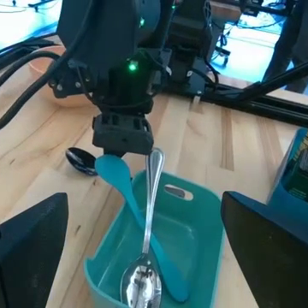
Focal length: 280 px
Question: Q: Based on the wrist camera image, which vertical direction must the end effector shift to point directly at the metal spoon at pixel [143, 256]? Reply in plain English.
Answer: Needs to go down.

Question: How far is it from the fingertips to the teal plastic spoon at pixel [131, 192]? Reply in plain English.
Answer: About 0.193 m.

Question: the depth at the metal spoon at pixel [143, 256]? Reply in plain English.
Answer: 0.273 m.

